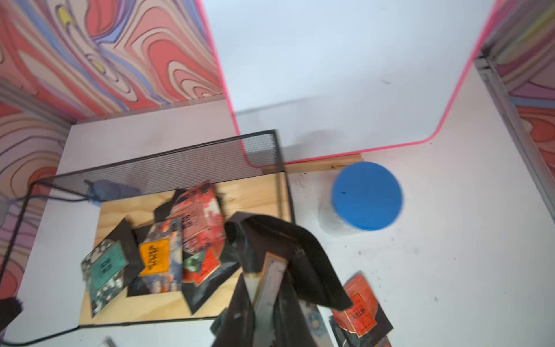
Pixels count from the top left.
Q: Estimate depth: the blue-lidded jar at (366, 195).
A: 7.8 inches
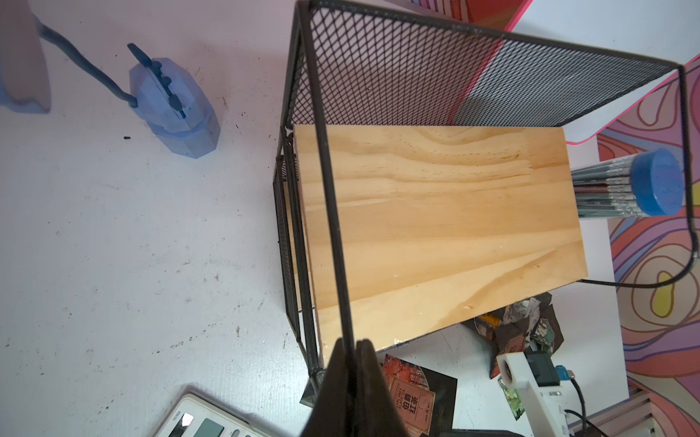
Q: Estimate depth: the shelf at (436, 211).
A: 7.5 inches
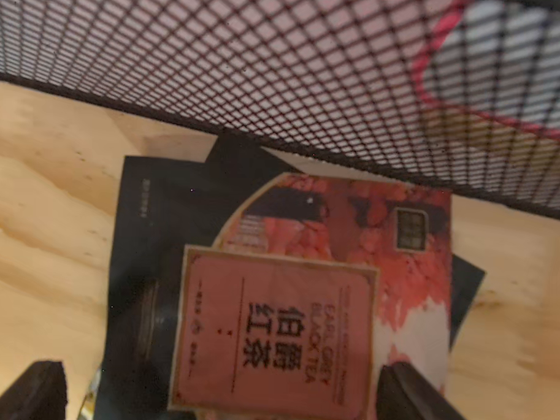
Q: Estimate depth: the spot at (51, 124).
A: 4.6 inches
